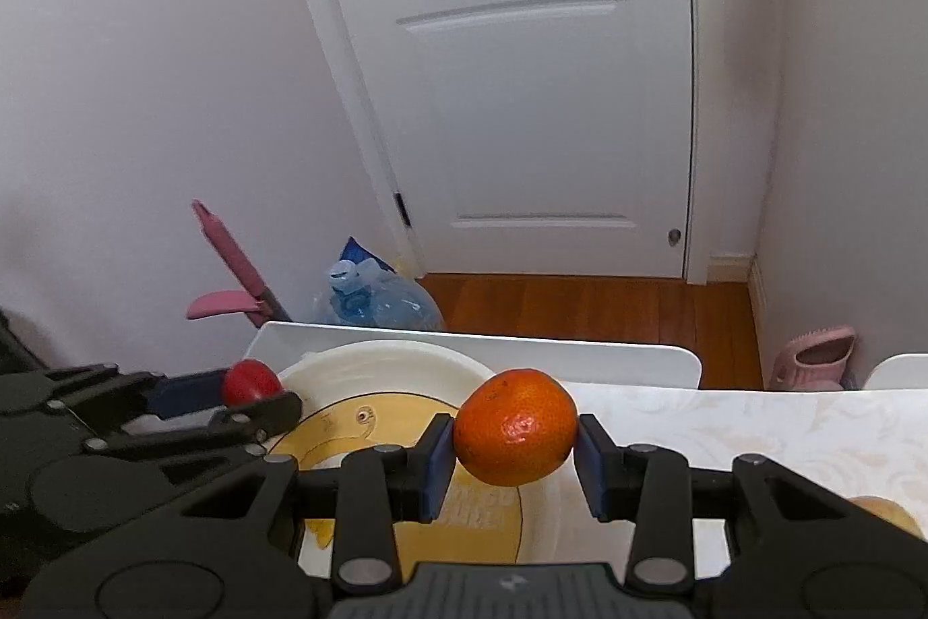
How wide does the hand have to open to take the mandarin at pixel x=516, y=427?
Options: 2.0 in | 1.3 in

1.3 in

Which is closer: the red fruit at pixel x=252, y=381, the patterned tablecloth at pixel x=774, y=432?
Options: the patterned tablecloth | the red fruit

the red fruit

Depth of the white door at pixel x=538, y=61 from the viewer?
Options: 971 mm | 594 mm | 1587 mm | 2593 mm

971 mm

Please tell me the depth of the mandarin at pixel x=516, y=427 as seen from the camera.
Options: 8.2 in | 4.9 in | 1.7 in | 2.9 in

4.9 in

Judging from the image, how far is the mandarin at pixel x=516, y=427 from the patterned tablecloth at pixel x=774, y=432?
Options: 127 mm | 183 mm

183 mm

